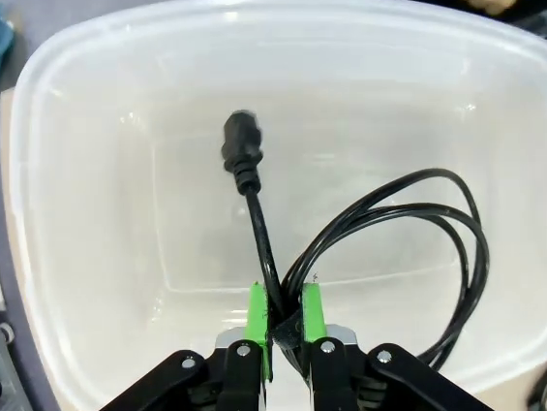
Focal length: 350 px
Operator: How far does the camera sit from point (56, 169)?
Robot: 0.164 meters
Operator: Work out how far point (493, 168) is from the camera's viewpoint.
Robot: 0.244 meters
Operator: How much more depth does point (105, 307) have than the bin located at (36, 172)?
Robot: 0.056 meters
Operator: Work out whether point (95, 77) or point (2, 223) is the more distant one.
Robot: Point (2, 223)
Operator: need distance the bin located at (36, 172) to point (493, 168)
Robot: 0.311 meters
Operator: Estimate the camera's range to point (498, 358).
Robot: 0.174 meters
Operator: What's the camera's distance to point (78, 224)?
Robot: 0.185 meters
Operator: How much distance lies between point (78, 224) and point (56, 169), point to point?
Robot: 0.037 meters
